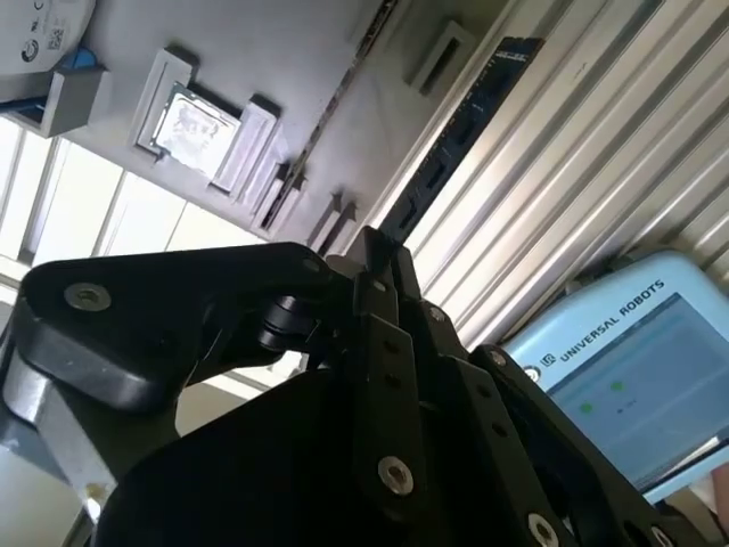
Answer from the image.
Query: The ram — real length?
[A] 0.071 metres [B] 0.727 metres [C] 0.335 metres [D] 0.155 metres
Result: A
